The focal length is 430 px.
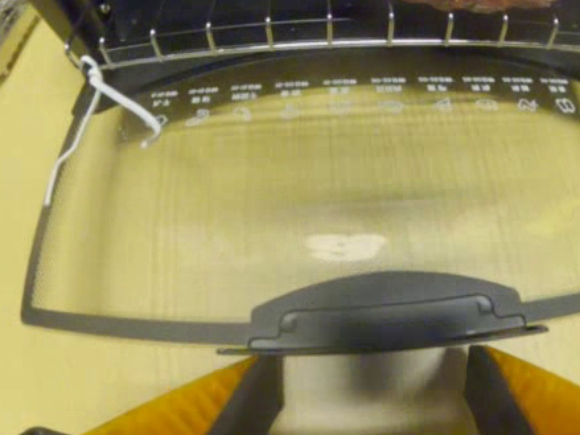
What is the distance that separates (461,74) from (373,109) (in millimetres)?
57

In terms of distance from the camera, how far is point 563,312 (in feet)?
0.496

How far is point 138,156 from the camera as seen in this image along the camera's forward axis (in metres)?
0.215

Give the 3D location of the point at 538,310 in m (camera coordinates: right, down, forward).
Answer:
(0.103, 0.048, 0.153)

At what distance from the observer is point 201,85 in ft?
0.734

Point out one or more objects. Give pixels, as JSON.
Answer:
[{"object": "wire rack", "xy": [334, 39]}]

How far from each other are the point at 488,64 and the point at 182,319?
0.220 m

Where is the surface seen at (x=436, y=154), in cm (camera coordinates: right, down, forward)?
(7.0, -3.4, 19.2)

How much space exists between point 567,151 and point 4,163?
35.0 centimetres

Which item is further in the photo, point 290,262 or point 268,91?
point 268,91

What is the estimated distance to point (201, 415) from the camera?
107 mm

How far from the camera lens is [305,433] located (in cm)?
15.8

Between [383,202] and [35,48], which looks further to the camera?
[35,48]

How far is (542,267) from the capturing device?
0.163 metres

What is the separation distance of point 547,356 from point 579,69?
0.181 metres

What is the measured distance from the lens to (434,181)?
0.617 feet

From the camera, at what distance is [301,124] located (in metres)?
0.207

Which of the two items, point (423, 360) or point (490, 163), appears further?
point (490, 163)
